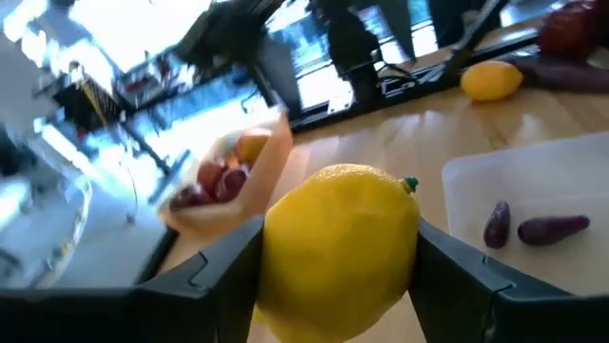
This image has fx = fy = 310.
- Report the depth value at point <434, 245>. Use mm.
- 79 millimetres
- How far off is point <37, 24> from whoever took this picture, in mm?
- 2678 millimetres
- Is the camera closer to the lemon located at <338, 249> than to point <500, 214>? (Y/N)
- Y
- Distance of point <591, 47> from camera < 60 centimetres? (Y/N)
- Y
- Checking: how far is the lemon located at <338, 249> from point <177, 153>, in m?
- 3.674 metres
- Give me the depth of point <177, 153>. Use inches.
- 135.5 inches
